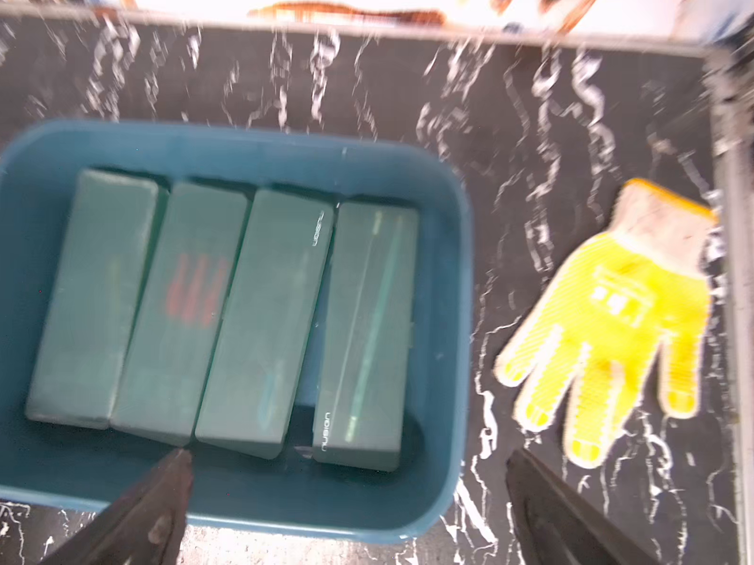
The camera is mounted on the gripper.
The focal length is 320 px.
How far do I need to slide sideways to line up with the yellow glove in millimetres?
right by 233 millimetres
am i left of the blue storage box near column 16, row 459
no
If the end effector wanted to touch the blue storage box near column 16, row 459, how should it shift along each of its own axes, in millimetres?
left by 235 millimetres, down by 115 millimetres, forward by 84 millimetres
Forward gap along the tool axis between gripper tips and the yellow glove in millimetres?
about 177 millimetres
